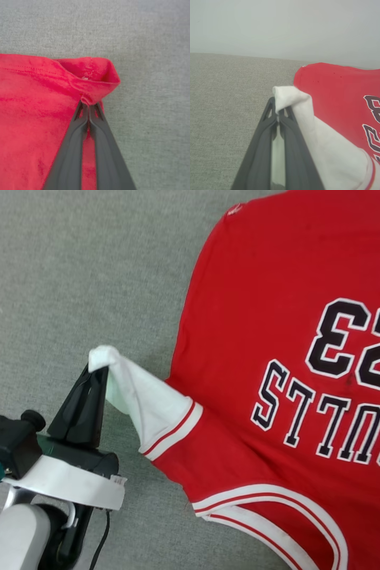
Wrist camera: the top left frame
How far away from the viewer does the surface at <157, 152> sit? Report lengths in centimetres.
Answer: 12.3 centimetres
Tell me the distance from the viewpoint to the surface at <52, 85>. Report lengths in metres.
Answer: 0.125 metres
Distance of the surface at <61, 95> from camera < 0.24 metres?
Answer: yep
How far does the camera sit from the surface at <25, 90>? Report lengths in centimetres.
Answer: 12.5 centimetres
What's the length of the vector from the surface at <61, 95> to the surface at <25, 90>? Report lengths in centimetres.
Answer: 3.8 centimetres
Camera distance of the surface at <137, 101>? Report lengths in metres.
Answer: 0.128 metres
